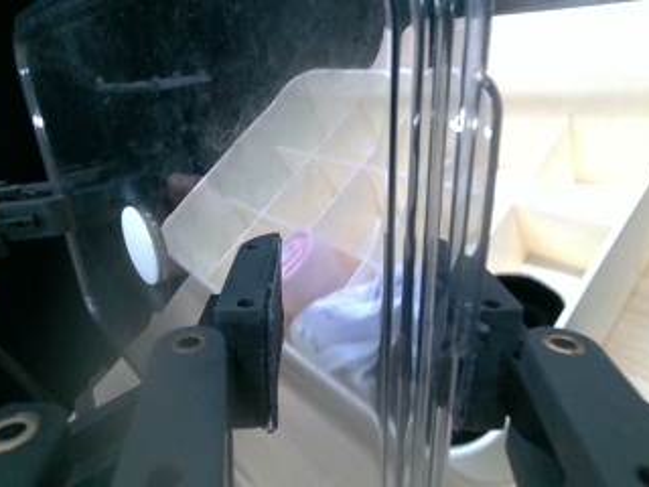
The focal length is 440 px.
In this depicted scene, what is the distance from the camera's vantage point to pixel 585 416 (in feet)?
0.18

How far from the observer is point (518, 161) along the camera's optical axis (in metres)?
0.30

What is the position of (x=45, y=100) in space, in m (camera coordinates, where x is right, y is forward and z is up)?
(-0.178, 0.273, 0.091)

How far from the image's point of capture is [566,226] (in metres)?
0.22

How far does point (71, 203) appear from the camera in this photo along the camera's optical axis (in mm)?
283

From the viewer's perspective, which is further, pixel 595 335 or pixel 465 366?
pixel 595 335

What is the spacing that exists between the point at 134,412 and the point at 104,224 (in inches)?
10.36

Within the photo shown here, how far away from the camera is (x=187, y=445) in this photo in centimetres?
5.1

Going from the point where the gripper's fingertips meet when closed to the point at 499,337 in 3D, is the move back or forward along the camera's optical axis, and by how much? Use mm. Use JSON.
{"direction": "back", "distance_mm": 35}

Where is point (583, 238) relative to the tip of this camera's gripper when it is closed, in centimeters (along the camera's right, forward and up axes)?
(12.0, 10.4, 0.9)

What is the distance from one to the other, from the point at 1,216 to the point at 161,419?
0.907 feet

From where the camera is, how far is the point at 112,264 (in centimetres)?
29.3

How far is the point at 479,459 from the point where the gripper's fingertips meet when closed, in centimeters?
9.8

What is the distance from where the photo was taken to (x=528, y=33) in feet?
1.27

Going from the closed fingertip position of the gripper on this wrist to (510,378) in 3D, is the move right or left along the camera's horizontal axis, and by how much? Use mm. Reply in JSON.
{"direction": "right", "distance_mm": 26}

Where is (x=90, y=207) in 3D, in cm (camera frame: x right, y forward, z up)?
(-15.5, 28.5, 2.3)

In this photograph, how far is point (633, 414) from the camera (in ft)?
0.19

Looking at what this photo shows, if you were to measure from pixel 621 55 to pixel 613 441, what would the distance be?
0.36 meters

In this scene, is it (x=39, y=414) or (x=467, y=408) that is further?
(x=467, y=408)

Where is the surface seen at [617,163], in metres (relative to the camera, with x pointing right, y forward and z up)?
(0.160, 0.244, 0.044)

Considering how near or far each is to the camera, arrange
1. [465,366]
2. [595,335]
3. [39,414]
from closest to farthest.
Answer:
[39,414]
[465,366]
[595,335]

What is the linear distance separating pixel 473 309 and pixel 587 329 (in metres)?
0.13

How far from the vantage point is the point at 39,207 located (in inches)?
10.39

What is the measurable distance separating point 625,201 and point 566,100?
66 mm

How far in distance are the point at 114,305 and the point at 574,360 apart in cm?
29.6

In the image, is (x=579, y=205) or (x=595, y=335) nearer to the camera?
(x=595, y=335)

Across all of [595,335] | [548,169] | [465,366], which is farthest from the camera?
[548,169]
